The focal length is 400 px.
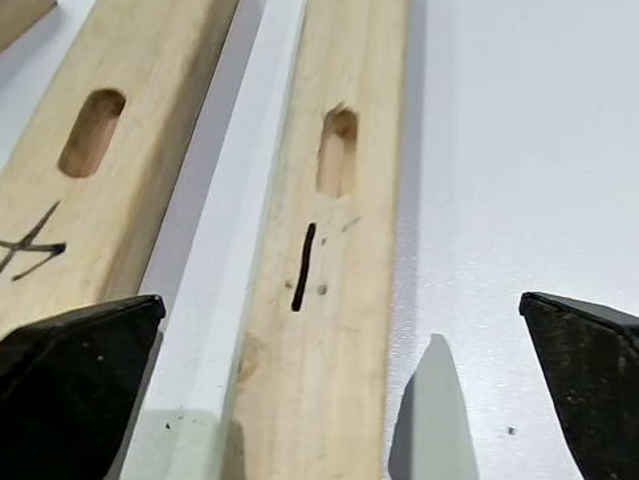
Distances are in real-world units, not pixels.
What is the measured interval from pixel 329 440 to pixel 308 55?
0.377 feet

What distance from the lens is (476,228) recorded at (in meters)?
0.132

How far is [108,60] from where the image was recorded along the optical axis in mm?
145

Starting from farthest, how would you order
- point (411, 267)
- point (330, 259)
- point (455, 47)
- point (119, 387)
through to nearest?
point (455, 47) > point (411, 267) > point (330, 259) > point (119, 387)

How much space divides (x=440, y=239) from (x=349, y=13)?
82mm

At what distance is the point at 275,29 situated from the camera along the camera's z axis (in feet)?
0.604

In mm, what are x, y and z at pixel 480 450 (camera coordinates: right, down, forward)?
(43, 56, 101)

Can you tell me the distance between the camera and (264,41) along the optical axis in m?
0.181

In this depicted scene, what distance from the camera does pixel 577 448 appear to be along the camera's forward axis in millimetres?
73

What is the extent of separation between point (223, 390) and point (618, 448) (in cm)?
9.1

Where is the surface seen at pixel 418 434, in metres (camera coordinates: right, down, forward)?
(0.027, 0.053, 0.104)

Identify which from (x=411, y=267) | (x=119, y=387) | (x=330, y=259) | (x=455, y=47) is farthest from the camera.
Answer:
(x=455, y=47)

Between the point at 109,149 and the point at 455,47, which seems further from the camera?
the point at 455,47

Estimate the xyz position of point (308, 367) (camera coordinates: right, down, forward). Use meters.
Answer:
(-0.002, 0.029, 0.087)

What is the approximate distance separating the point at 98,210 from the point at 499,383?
122 millimetres

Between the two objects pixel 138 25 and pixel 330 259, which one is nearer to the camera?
pixel 330 259

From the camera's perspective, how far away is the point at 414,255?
131 mm

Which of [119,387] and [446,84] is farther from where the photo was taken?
[446,84]

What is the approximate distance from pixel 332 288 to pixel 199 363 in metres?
0.048

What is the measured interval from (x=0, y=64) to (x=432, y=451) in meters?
0.223

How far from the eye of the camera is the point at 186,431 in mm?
105

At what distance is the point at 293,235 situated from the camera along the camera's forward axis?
0.104m

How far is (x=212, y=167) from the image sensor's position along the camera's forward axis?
0.148m
